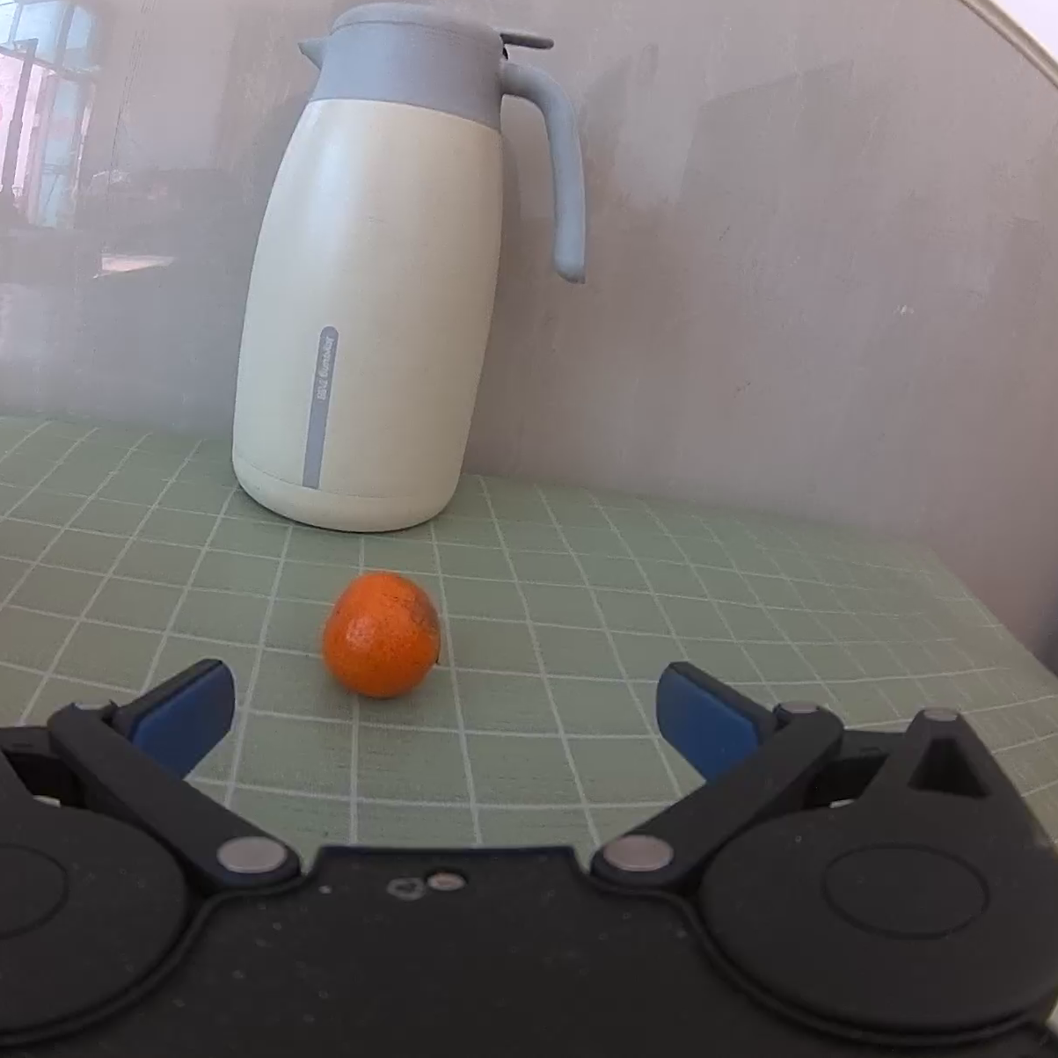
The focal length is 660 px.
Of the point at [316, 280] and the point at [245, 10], the point at [245, 10] is higher.
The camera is 15.7 cm above the work surface.
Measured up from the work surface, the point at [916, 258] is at 23.9 cm.
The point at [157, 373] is 3.1 cm above the work surface.
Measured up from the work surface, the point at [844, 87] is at 34.9 cm.
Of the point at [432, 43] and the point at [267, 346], the point at [267, 346] is lower.
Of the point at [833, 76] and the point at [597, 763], the point at [597, 763] is lower.
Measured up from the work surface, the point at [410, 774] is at 0.0 cm.
